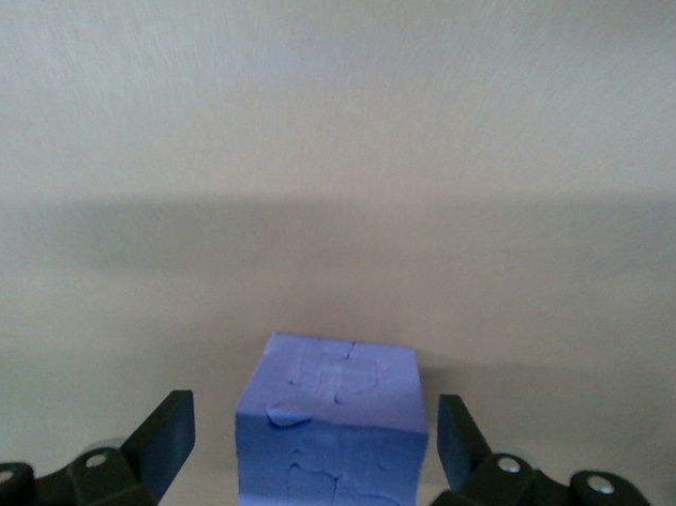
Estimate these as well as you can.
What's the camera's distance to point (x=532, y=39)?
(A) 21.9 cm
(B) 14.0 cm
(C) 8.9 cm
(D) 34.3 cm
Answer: (B)
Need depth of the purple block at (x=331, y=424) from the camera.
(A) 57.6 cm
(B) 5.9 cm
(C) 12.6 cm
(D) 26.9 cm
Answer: (C)
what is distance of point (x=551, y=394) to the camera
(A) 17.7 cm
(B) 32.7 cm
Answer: (A)
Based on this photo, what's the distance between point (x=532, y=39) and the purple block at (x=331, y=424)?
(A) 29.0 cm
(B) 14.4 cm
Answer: (B)
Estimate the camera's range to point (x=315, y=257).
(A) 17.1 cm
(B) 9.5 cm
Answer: (A)
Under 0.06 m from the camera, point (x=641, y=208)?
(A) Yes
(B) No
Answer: (B)
